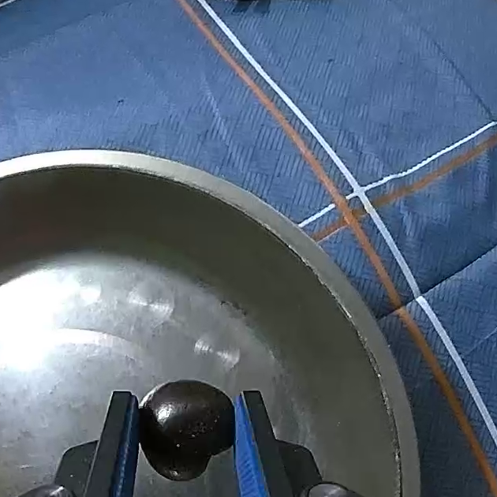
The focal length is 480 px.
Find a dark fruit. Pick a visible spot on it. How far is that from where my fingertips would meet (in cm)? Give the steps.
Where the fingertips would meet: pixel (184, 415), depth ≈ 12.9 cm
Dark fruit: pixel (186, 431), depth ≈ 12.2 cm
Ahead = object depth - fingertip depth = 12.2 - 12.9 = -0.7 cm
Right of the fingertips ≈ 0.1 cm
Down from the fingertips ≈ 0.2 cm
Total distance = √(ahead² + right² + down²) = √((-0.7)² + 0.1² + 0.2²) = 0.7 cm
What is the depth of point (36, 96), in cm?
22.2
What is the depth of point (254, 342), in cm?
17.2
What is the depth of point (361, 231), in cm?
18.0
